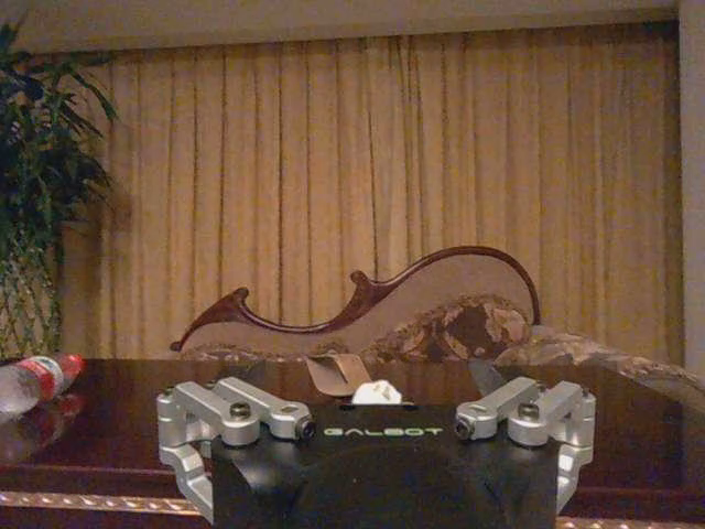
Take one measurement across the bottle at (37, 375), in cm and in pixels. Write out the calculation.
Actual span ≈ 6.1 cm
Opposite edges: (31, 358), (46, 400)
Apparent span = √((46 − 31)² + (400 − 358)²) = 45 px
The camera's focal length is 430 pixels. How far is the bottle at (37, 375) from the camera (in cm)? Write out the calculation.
Distance = focal length × actual span ÷ apparent span = 430 × 6.1 ÷ 45 = 58.3 cm
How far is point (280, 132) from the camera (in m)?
2.572
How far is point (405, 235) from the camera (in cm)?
249.1
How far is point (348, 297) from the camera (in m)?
2.549
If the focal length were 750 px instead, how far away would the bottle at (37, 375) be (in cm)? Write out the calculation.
Distance = focal length × actual span ÷ apparent span = 750 × 6.1 ÷ 45 = 101.7 cm
